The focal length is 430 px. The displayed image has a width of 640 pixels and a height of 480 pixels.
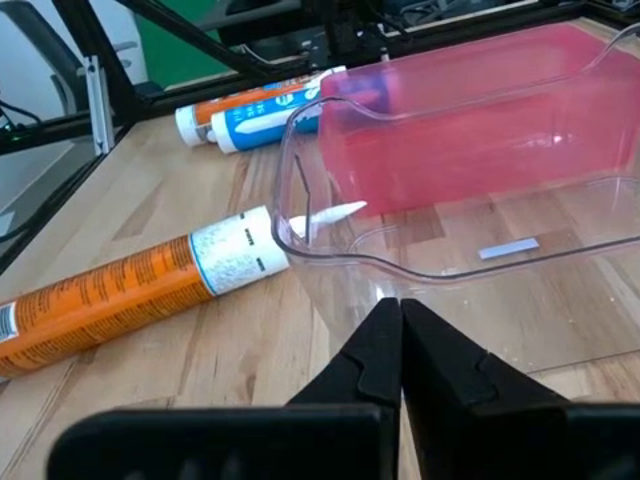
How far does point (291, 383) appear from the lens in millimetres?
241

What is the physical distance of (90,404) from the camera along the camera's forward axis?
0.270 m

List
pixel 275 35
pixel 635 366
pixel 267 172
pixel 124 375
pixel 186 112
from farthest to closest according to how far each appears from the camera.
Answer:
pixel 275 35
pixel 186 112
pixel 267 172
pixel 124 375
pixel 635 366

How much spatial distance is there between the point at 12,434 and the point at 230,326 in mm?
134

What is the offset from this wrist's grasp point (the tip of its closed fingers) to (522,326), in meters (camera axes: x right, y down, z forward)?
(0.090, 0.028, 0.120)

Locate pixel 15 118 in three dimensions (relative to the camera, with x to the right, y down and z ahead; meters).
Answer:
(-0.512, -0.206, 0.778)

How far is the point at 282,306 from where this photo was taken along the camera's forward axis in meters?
0.294

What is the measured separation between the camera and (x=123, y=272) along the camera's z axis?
0.954ft

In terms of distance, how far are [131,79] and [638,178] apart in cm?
73.0

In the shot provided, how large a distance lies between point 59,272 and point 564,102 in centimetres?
43.5

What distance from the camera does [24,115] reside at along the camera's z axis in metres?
0.776

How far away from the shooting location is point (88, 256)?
1.363 feet

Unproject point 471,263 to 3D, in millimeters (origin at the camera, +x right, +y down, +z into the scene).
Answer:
(100, 15, 277)

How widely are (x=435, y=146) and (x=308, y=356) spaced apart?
16.5 centimetres

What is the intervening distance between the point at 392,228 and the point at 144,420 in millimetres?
302

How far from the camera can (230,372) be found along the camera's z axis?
259 mm

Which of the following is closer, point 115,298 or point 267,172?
point 115,298

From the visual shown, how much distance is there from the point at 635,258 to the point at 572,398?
10.9 centimetres

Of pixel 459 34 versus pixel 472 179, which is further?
pixel 459 34

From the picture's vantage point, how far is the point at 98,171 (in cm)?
59.1

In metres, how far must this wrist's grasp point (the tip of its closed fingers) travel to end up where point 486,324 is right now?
0.150

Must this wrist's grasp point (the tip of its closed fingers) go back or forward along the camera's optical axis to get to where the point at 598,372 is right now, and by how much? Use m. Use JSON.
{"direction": "forward", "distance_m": 0.087}

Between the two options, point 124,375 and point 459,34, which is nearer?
point 124,375

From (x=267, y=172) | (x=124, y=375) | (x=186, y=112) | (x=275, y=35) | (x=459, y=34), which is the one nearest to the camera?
(x=124, y=375)

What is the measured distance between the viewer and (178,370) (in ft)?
0.894

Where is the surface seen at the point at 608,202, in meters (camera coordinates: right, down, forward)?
(0.206, -0.027, 0.288)

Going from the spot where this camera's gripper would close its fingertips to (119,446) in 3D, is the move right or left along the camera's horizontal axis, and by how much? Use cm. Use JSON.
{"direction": "left", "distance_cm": 3.7}
